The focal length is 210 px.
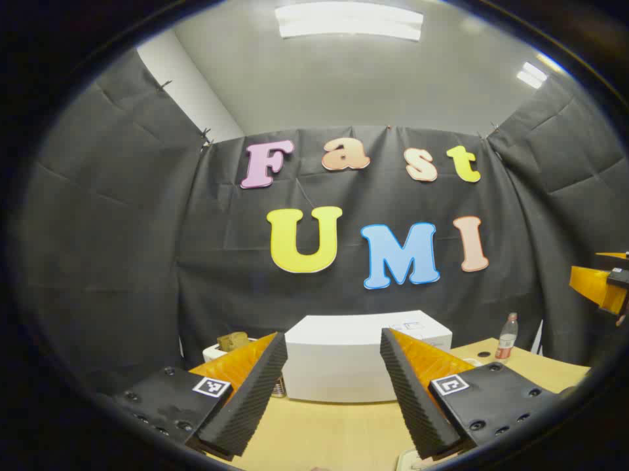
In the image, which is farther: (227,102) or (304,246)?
(227,102)

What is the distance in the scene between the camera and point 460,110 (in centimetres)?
158.2

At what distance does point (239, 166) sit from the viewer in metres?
1.13

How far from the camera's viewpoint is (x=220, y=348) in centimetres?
55.5

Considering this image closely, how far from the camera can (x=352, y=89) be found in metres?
1.83

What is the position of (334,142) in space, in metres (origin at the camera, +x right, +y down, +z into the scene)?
(0.107, -0.622, 1.122)

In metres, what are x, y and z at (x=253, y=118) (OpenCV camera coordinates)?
(-0.846, -1.761, 2.288)

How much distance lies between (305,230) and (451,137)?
1.19 meters

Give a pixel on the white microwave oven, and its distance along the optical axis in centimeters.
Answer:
(348, 356), 42.3 centimeters

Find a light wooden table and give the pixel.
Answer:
[332, 435]

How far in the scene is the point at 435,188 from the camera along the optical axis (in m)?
0.97

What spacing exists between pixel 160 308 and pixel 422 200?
1420 mm

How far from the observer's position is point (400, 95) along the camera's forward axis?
5.755 ft

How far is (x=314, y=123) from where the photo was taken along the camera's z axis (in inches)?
95.11

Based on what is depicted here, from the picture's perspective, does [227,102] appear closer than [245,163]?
No

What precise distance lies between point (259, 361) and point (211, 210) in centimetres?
107.3

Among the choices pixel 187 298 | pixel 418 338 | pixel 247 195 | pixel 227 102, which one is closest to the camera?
pixel 418 338

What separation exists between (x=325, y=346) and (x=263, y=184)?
3.090ft

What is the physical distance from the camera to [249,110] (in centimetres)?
215.7
